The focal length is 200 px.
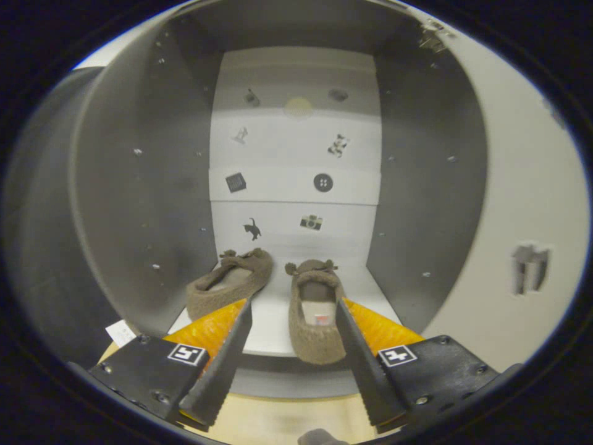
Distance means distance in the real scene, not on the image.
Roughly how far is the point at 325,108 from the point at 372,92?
0.402ft

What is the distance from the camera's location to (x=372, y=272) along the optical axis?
0.39m

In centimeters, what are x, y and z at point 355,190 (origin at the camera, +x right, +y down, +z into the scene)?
(11.6, -7.4, 38.4)

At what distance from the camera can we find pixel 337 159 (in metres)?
0.37

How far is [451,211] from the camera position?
6.92 inches

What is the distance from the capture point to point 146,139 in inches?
6.71

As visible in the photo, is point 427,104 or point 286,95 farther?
point 286,95

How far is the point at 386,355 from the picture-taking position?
63 millimetres

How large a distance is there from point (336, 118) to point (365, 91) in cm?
11.1

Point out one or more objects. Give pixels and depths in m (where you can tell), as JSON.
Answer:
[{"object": "white cabinet shelf", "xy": [272, 324], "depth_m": 0.251}, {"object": "open white cabinet door", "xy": [516, 247]}]

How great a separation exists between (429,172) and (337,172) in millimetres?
190

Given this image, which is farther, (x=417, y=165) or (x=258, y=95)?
(x=258, y=95)

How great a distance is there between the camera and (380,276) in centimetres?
35.4

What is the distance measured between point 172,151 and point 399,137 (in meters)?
0.36

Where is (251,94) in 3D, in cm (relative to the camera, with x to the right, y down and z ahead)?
(-9.1, -30.4, 33.1)

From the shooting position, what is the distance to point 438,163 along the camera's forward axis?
0.635 feet

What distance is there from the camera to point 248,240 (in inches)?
16.20

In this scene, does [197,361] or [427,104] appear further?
[427,104]
